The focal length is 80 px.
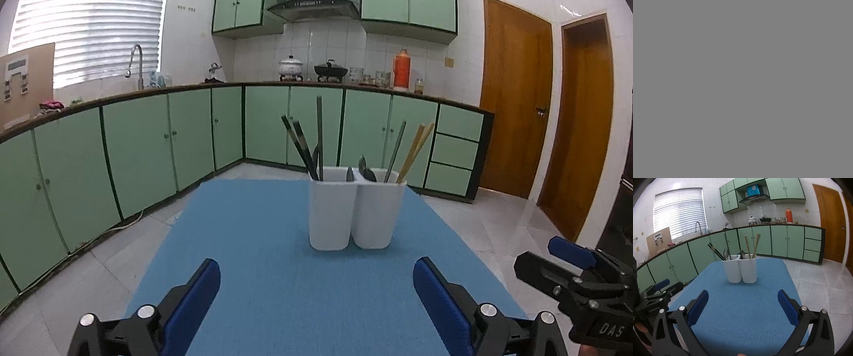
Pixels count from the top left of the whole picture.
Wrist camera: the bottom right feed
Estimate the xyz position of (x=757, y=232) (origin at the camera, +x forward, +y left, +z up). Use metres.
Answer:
(1.847, -0.315, 0.833)

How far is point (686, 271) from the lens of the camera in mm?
1314

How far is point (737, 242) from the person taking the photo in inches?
89.29

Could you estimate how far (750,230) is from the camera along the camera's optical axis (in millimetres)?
1930

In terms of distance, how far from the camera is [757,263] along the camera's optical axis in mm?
574

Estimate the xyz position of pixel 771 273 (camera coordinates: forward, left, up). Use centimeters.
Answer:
(43.8, -14.8, -3.3)

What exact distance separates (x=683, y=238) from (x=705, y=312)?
2.002 m

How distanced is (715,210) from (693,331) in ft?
9.015

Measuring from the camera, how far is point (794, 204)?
52.73 inches

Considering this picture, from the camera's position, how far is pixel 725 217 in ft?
7.690

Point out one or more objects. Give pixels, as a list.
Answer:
- pale tiled floor (825, 284)

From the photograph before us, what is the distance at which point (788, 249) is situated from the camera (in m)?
1.580

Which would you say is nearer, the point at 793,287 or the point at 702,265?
the point at 793,287

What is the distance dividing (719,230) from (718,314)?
8.207 ft

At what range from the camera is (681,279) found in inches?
49.20

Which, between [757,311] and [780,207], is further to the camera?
[780,207]

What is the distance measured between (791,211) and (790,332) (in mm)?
1872
